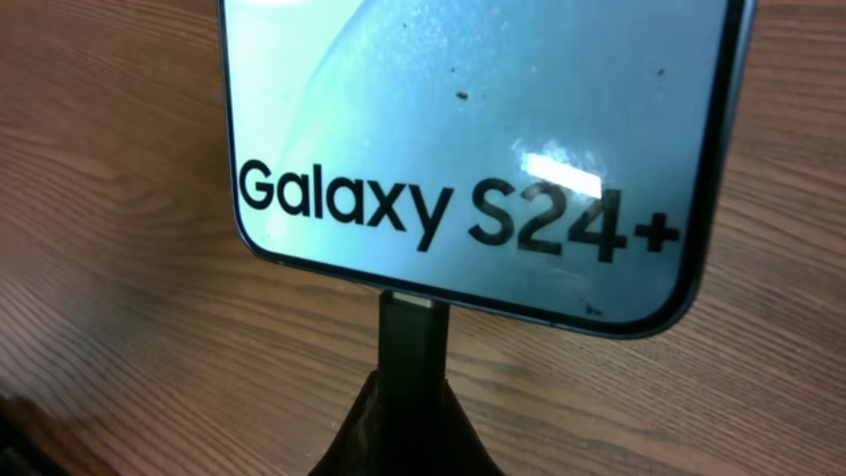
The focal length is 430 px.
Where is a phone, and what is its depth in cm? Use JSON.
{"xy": [480, 139], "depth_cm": 5.6}
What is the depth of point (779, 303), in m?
0.22
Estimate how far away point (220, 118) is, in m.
0.35
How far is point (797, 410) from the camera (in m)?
0.21
